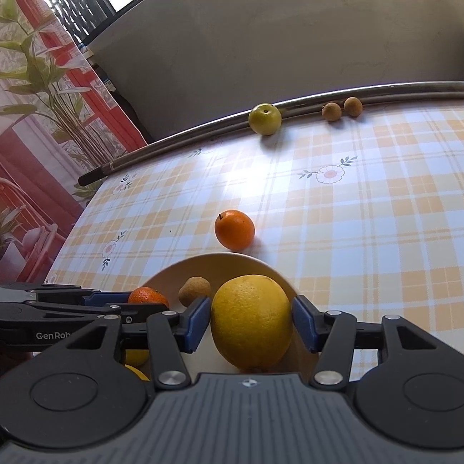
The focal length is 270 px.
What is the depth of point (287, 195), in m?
0.28
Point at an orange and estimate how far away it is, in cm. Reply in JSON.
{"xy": [234, 229], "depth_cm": 23.5}
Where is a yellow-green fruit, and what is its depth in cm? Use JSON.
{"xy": [264, 120], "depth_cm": 34.3}
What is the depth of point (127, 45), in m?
1.13
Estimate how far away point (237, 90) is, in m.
1.31
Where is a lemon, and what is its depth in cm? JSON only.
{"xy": [252, 329], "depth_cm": 11.4}
